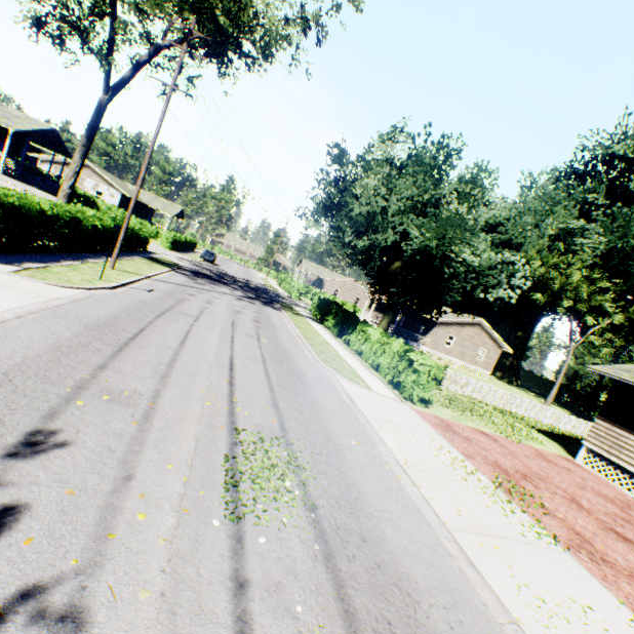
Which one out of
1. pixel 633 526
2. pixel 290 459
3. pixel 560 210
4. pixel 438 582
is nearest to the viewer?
pixel 438 582

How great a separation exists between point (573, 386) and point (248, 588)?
7468cm

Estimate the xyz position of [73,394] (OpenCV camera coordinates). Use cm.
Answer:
(-407, 130, 551)

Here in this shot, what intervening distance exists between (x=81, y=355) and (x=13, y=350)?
106 cm

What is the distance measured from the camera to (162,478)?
450 centimetres

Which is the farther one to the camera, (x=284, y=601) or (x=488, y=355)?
(x=488, y=355)

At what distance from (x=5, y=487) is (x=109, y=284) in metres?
11.1

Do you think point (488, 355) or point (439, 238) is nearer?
point (439, 238)

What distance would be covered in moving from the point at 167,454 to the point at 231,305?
51.3ft

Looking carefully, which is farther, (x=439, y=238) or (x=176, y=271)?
(x=176, y=271)

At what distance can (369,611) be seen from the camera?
3755 millimetres

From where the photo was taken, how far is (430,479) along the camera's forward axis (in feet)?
24.9

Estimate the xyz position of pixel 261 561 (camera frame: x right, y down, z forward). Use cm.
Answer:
(-65, 288, 384)

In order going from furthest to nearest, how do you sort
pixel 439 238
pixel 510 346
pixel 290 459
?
pixel 510 346
pixel 439 238
pixel 290 459

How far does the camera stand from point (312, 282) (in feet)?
257

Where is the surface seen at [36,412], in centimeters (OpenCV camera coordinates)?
(-405, 139, 476)

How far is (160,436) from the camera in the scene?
17.5 feet

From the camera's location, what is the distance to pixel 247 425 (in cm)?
681

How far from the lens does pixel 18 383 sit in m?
5.24

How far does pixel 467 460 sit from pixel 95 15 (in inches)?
987

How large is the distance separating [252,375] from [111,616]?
22.8 ft

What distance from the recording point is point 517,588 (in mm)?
5124

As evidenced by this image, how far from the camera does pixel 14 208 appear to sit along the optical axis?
11522 mm
